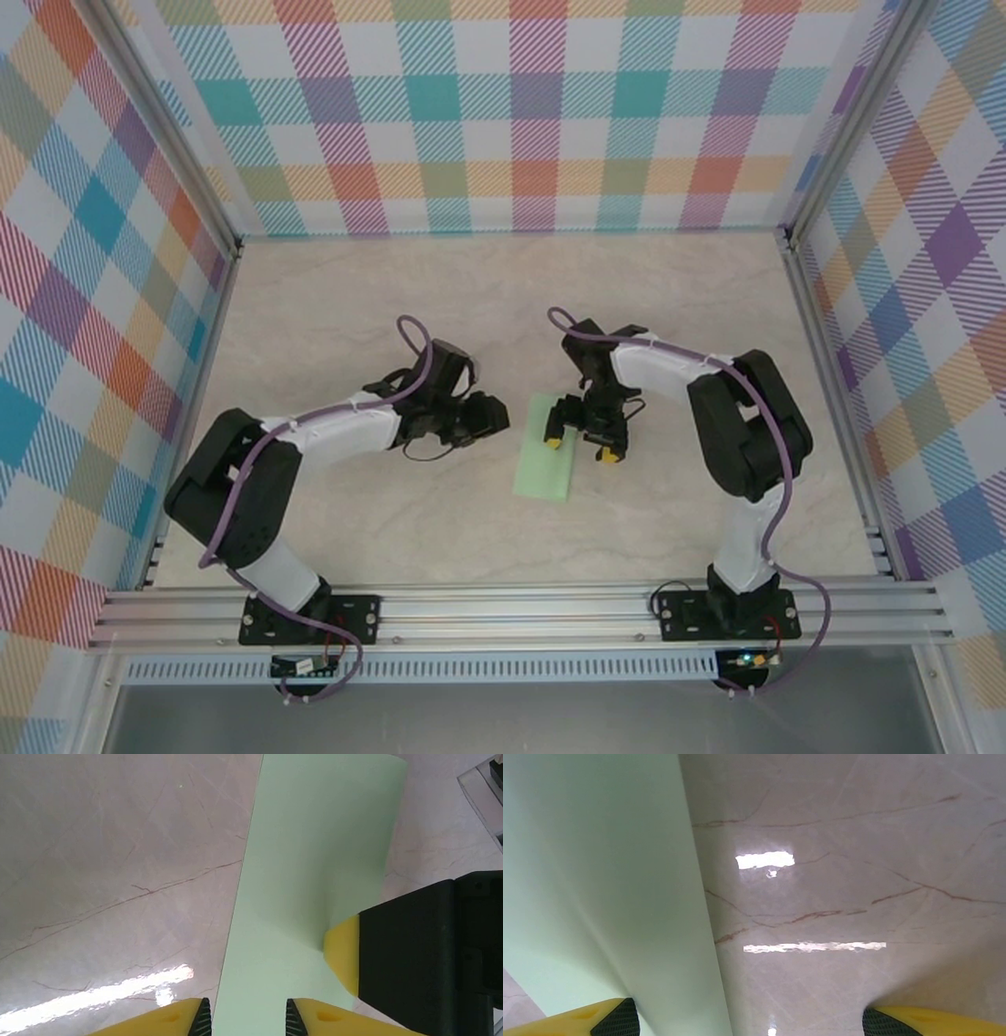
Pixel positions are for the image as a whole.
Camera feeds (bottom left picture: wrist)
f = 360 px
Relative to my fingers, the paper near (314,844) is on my right.
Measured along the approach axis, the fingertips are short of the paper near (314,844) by 4 inches.
